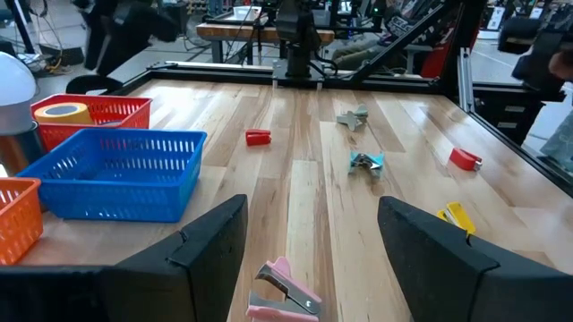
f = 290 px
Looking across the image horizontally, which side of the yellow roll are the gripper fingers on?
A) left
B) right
B) right

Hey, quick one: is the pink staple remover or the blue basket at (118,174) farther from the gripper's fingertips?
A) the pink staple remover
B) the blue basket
B) the blue basket

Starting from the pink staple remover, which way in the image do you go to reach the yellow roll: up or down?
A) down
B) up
B) up

